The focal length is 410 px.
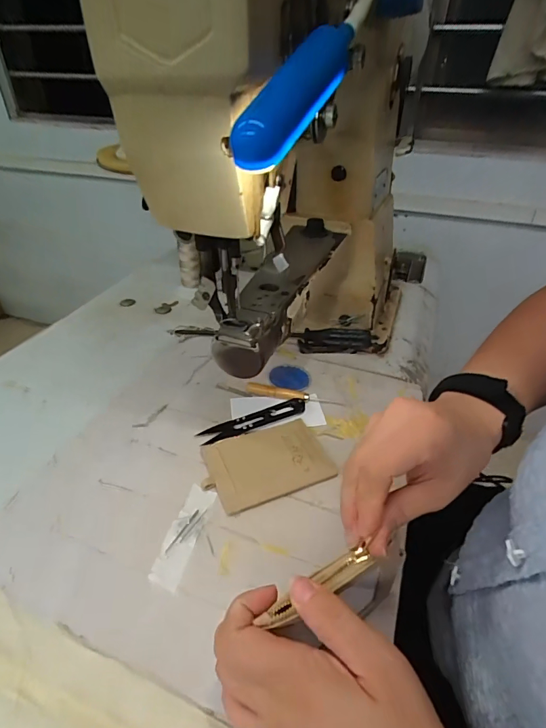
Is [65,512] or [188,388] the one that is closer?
[65,512]

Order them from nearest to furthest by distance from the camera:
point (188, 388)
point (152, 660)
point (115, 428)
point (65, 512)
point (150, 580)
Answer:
point (152, 660) → point (150, 580) → point (65, 512) → point (115, 428) → point (188, 388)

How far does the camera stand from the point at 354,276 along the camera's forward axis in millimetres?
517

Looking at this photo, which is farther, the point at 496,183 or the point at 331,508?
the point at 496,183

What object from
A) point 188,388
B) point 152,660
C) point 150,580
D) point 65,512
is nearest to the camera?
point 152,660

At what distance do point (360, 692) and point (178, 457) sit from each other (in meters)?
0.243

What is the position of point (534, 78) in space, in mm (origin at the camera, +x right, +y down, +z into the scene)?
(608, -661, 945)

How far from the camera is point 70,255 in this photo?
1479 mm

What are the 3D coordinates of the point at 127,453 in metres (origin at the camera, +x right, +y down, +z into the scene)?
(-0.137, 0.084, 0.383)

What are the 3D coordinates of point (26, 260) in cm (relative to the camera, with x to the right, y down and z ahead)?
(-92.3, -38.7, 152.6)

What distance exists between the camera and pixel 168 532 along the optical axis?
32.6 cm

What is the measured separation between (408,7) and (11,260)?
165.5 cm

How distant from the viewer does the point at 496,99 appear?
0.990m

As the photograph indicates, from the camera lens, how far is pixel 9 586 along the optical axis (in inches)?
11.48

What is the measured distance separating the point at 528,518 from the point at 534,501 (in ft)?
0.036

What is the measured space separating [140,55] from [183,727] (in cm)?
34.7

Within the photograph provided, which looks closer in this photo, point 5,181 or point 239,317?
point 239,317

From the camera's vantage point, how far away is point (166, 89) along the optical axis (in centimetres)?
18.0

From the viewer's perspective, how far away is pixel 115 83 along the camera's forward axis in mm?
189

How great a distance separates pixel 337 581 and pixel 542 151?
124.4 cm

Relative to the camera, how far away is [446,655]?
0.349 meters

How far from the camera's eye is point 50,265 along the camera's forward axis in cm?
151.9

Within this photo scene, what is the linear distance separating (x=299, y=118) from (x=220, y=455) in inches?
11.44
